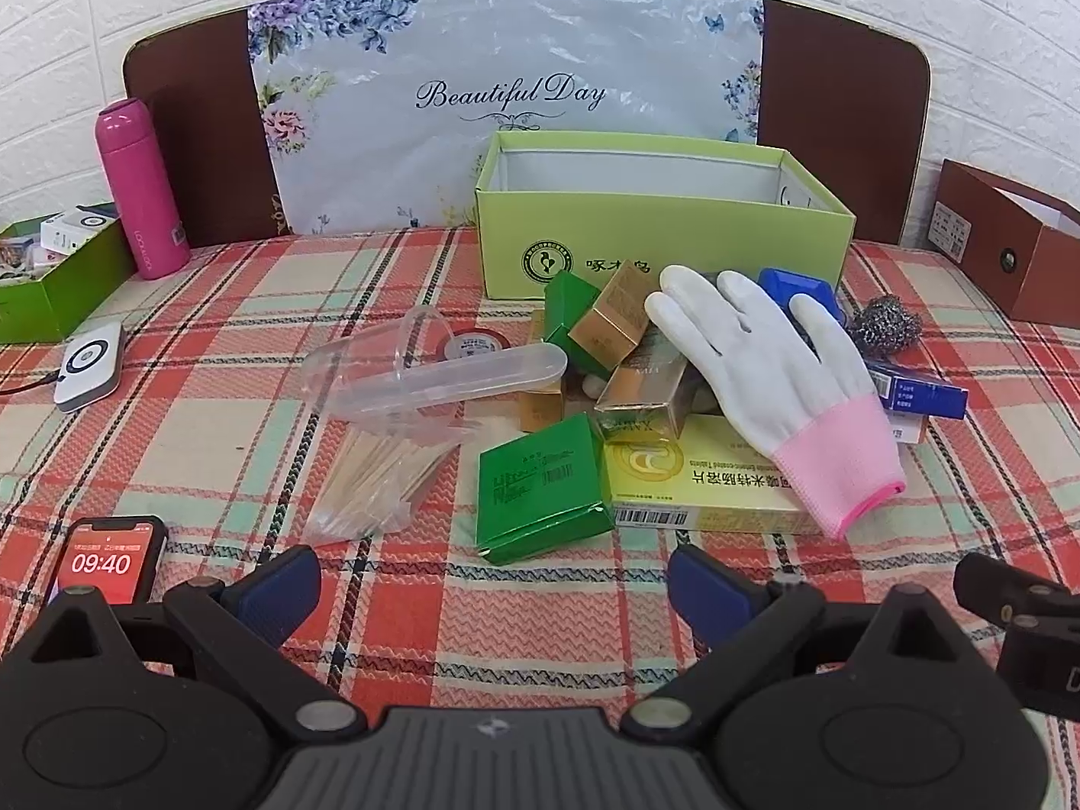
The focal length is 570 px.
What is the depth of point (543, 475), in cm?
25.6
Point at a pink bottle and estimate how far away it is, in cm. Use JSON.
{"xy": [142, 190], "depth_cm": 46.5}
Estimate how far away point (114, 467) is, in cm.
30.7
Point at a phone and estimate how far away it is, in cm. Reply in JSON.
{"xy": [107, 563], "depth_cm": 24.4}
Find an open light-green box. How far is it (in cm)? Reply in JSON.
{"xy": [661, 232], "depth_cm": 36.5}
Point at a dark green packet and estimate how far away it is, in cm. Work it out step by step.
Location: (546, 486)
Edges: (476, 511), (605, 468)
Apparent size = sqrt((605 - 476)**2 + (511 - 468)**2) = 136 px
Physical size ~ 6.3 cm
Distance = focal length * physical size / apparent size = 570 * 6.3 / 136 = 26.4 cm
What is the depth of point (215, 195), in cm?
53.3
